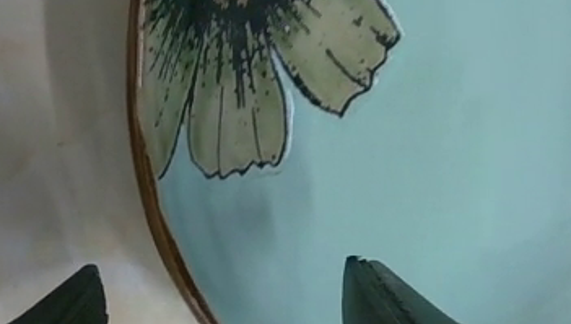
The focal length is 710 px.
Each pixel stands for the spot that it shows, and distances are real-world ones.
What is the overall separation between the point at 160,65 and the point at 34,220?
0.047 m

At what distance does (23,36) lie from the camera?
0.451ft

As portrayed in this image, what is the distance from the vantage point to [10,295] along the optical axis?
0.150 metres

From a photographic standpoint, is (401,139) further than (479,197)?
No

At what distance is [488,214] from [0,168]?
0.452 feet

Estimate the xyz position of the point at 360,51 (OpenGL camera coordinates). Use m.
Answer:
(0.017, 0.026, -0.170)

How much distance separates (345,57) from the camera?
0.168 meters

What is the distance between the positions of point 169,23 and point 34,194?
1.91 inches

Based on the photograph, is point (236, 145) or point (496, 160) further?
point (496, 160)

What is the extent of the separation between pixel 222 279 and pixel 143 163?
3.6 centimetres

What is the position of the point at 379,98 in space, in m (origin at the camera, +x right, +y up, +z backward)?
(0.023, 0.016, -0.178)

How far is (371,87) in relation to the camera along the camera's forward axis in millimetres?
175

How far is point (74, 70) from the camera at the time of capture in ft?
0.474

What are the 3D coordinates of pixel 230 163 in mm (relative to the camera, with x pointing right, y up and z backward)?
(-12, 0, -154)

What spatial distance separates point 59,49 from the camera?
0.142 meters

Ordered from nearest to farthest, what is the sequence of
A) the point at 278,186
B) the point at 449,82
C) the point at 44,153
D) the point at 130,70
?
the point at 130,70
the point at 44,153
the point at 278,186
the point at 449,82

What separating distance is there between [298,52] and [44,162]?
6.1 centimetres

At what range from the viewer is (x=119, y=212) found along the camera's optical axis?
158 mm

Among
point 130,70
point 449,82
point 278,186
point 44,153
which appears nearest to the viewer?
point 130,70

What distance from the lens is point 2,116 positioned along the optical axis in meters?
0.139

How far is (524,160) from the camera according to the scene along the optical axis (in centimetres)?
21.2

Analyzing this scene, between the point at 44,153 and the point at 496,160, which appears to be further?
the point at 496,160

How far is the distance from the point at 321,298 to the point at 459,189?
53 mm
